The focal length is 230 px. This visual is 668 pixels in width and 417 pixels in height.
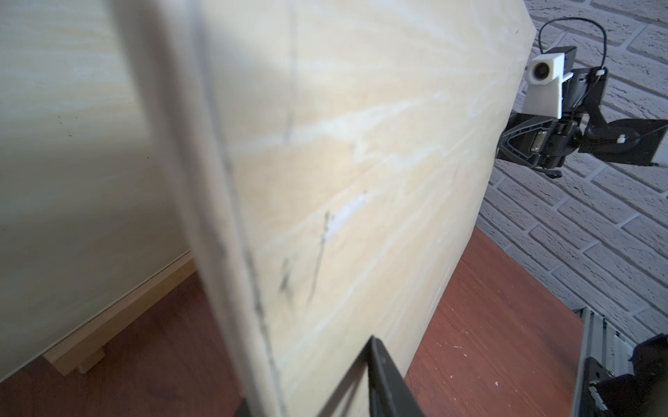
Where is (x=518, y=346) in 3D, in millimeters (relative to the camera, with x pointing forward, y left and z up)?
(449, -365, -237)

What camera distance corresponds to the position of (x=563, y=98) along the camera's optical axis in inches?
14.94

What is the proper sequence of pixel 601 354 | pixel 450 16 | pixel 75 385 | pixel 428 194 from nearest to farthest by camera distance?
pixel 450 16 → pixel 428 194 → pixel 75 385 → pixel 601 354

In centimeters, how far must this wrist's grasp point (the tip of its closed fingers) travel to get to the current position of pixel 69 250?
22.5

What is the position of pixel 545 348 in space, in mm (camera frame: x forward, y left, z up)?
(476, -441, -255)

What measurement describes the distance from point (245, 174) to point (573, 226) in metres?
0.865

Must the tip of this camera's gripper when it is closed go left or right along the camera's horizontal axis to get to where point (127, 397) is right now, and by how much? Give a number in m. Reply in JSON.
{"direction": "left", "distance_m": 0.189}

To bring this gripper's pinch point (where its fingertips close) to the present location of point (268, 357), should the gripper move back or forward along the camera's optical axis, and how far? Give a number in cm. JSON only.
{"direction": "back", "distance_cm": 4.6}

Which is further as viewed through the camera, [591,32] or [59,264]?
[591,32]

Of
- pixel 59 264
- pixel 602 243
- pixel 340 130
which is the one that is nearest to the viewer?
pixel 340 130

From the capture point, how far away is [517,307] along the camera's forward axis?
1.750 ft

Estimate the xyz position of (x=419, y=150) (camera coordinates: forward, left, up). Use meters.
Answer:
(0.074, -0.029, 0.019)

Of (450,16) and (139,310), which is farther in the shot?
(139,310)

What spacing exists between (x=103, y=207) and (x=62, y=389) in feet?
0.518

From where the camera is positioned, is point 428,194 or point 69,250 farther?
point 69,250

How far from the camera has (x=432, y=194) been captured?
0.103 m

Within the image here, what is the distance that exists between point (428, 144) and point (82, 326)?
307 mm

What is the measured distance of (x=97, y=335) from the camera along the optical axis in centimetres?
21.4

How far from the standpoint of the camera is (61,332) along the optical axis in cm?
19.4

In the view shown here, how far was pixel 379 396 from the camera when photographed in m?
0.070

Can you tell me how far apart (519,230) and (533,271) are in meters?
0.117

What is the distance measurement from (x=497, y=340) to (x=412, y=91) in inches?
21.55

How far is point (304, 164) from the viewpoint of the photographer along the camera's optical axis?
4.1 centimetres

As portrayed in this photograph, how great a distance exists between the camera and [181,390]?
235 millimetres

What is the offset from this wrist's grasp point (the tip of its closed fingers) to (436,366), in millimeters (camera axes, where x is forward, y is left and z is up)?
(263, -165, -167)

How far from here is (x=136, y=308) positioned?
0.249 metres

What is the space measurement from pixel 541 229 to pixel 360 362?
2.684ft
